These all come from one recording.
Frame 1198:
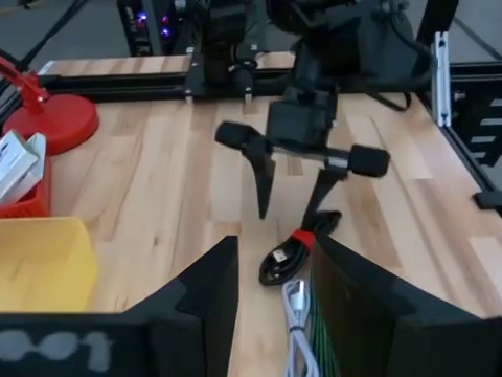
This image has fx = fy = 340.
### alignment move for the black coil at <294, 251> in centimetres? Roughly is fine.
4 cm to the right, then 13 cm down

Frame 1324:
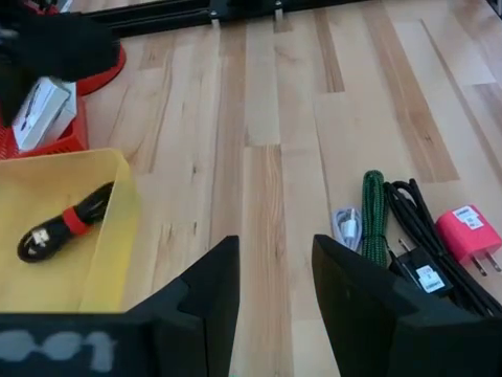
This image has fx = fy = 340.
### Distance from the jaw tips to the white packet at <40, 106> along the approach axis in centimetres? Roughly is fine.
~31 cm

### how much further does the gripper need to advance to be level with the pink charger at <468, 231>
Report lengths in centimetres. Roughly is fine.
~15 cm

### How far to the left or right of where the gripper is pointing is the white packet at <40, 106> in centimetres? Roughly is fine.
25 cm to the left

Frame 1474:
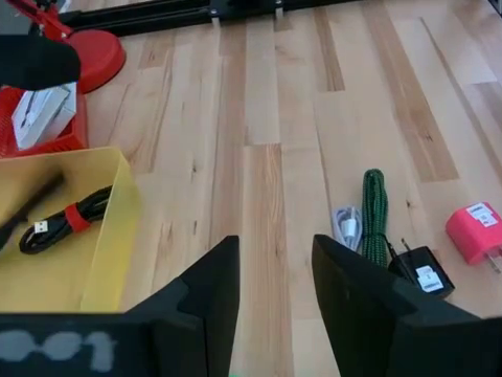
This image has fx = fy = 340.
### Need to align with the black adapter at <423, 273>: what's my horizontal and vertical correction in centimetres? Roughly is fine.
13 cm to the right, then 9 cm down

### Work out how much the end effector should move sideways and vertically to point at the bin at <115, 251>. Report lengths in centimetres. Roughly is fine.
14 cm to the left, then 11 cm down

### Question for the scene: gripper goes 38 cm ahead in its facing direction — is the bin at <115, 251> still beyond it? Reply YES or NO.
NO

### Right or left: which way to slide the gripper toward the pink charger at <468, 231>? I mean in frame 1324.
right

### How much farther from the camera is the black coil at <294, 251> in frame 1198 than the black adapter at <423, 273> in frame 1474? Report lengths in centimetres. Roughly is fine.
10 cm

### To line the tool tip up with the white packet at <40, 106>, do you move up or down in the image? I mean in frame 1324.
up

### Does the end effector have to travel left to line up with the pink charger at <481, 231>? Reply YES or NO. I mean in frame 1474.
NO

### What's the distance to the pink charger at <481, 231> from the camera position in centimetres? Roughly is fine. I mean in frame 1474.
~27 cm

